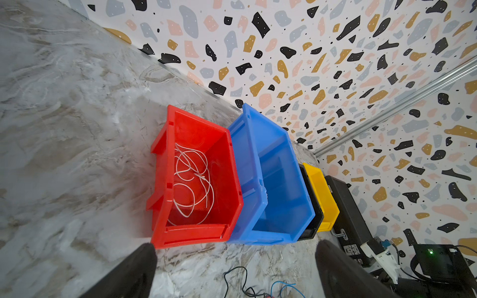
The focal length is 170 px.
(1) What is the projected distance from the fingertips to the red bin seen at 186,130 along the approach direction? Tell me briefly.
Solution: 21.6 cm along the approach axis.
(2) What is the projected distance from the fingertips to the blue bin seen at 274,220 along the approach direction? Tell me briefly.
Solution: 20.7 cm along the approach axis.
(3) The red bin seen at 186,130 left of the gripper? Write 1 for yes and 0 for no.
Solution: 1
(4) quick check: the blue bin seen at 274,220 left or right of the tool tip
Tell me briefly.
Solution: The answer is right.
